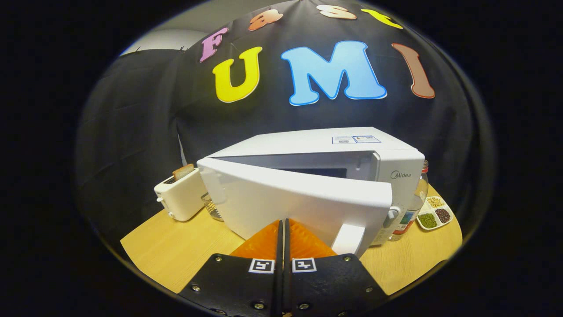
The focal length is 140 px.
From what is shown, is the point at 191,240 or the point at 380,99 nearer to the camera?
the point at 191,240

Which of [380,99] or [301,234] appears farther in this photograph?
[380,99]

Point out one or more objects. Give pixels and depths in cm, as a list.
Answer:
- microwave door [303,200]: 12.0 cm

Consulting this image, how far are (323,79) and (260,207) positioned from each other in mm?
506

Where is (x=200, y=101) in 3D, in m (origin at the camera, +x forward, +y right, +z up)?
(0.652, -0.492, 0.413)

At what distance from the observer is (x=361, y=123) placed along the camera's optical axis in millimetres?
431

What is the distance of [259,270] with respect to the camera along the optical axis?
5.6cm

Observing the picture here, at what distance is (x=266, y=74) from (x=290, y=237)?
0.634 meters

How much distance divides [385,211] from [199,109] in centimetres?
92.0

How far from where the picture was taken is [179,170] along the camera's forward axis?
429 mm

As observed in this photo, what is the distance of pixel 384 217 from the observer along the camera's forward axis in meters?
0.084

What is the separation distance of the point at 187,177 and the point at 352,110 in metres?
0.651

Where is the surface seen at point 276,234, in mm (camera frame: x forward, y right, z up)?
(109, -8, -69)

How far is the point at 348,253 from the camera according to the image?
6.6 centimetres

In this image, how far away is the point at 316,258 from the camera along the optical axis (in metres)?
0.067

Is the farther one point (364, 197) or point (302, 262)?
point (364, 197)

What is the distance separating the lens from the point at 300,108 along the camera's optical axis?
1.645 feet

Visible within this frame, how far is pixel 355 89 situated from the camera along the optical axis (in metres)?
0.389
